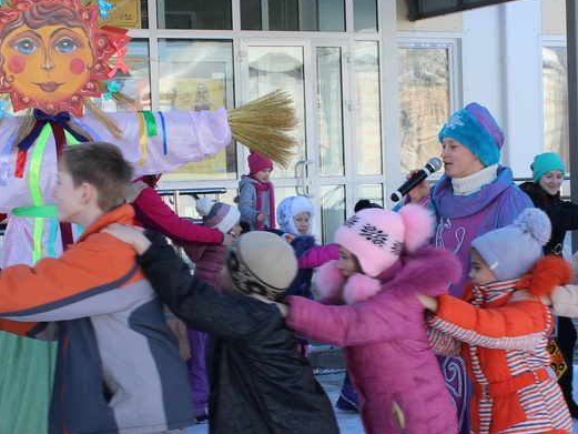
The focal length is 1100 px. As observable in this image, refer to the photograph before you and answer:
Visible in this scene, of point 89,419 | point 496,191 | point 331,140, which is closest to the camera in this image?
point 89,419

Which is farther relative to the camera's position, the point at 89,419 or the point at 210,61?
the point at 210,61

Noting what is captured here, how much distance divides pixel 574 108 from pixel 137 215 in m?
5.46

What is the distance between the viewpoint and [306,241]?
6754 millimetres

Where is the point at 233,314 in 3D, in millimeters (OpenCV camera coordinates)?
(-155, 272, 3053)

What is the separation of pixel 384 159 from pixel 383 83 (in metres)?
0.75

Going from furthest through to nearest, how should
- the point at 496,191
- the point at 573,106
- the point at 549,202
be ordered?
the point at 573,106
the point at 549,202
the point at 496,191

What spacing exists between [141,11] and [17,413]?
6.19 m

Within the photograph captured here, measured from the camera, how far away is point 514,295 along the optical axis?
3553 millimetres

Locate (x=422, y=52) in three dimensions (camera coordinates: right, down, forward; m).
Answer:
(1.43, -1.76, 11.91)

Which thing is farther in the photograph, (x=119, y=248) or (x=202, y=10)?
(x=202, y=10)

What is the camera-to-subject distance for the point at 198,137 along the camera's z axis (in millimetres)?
4658

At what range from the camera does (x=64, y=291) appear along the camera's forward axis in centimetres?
298

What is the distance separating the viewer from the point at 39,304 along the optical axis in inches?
117

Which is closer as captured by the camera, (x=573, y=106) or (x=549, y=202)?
(x=549, y=202)

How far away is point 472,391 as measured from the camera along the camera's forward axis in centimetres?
393

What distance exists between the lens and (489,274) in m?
3.58

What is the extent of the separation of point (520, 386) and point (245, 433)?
95 cm

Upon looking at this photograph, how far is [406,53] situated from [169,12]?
2.84 meters

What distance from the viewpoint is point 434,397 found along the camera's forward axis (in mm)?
3349

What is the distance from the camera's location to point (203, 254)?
16.9ft

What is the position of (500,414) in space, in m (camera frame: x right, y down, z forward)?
(0.68, 0.64, 3.51)

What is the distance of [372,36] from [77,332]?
27.2 ft
